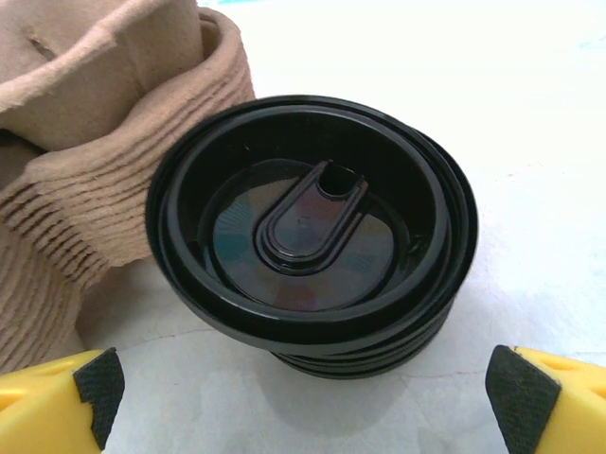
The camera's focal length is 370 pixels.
(1) From this vantage point, how far off is the lids @ column 312, row 237?
[A] 23.8cm
[B] 2.9cm
[C] 11.7cm
[D] 5.8cm
Solution: C
(2) For the spot at column 458, row 158 and the spot at column 175, row 192, whose distance to the camera is larger?
[A] the spot at column 175, row 192
[B] the spot at column 458, row 158
Solution: B
(3) Taking the spot at column 279, row 128 as the reference, how far behind it is the spot at column 151, row 320 in depth?
[A] 4.0cm
[B] 10.3cm
[C] 16.5cm
[D] 6.5cm
Solution: A
